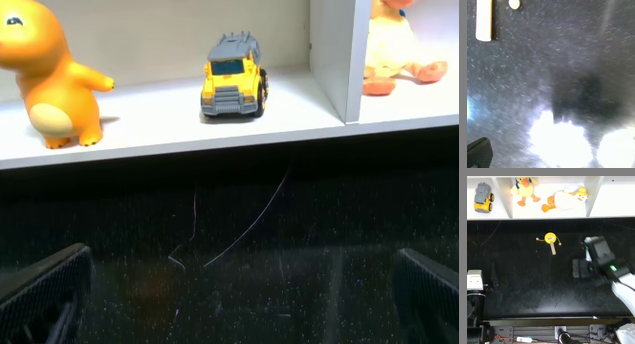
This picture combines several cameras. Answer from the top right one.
(1) Looking at the image, is the wooden handle @ (484, 20) situated on the gripper's left or right?
Solution: left
(2) How far should the end effector advance along its axis to be level with the wooden handle @ (484, 20), in inches? No need to be exact. Digits only.
Solution: 5
(3) by how far is the wooden handle @ (484, 20) above or below the gripper axis in the wrist cam image
In inches, please. No need to be exact.
Solution: up: 2
